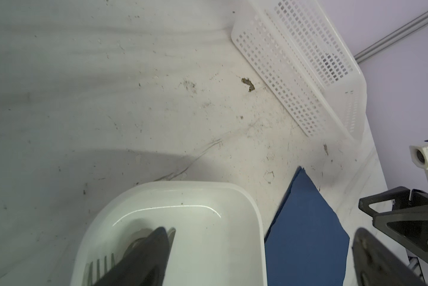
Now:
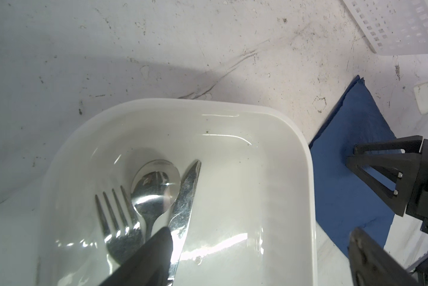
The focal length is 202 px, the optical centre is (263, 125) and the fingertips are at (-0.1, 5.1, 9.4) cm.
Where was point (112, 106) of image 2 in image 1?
[121, 193]
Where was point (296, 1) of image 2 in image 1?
[249, 104]
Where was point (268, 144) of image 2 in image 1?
[229, 211]
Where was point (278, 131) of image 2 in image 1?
[237, 200]
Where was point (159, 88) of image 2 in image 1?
[147, 170]
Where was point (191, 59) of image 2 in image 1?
[173, 148]
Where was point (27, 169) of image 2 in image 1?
[31, 244]
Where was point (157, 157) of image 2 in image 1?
[142, 227]
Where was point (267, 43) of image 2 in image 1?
[229, 133]
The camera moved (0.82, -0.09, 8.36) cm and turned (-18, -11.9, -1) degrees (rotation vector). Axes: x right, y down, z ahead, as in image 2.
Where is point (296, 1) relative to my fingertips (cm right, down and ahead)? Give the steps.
Match in image 1: (249, 104)
Lens distortion: small, but non-square pixels can throw off triangulation
Estimated depth ≈ 26.2 cm
Right of the camera ≈ 4.2 cm
Down from the camera ≈ -15.0 cm
Offset = (right, down, depth) - fingertips = (4.2, -15.0, 26.2) - (-0.1, 5.1, 9.4) = (4.3, -20.1, 16.8) cm
Between the fingers? no
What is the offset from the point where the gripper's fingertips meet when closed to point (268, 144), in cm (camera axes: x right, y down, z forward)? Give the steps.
Match in image 1: (229, 211)
Lens distortion: small
With the camera's turn undone = (229, 211) rotated by (18, 11.9, 1) degrees = (272, 142)
Disparity in x = 272 - 268 = 4 px, too small to triangulate
Estimated depth ≈ 20.8 cm
Right of the camera ≈ 0.5 cm
Down from the camera ≈ 1.8 cm
Offset = (right, down, depth) - fingertips = (0.5, 1.8, 20.8) - (-0.1, 5.1, 9.4) = (0.6, -3.3, 11.4) cm
Between the fingers? no
